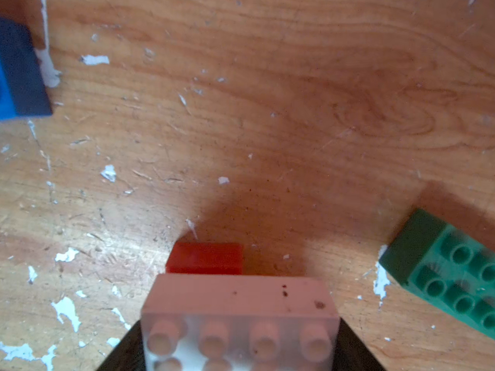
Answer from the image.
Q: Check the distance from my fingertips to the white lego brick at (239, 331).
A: ~16 mm
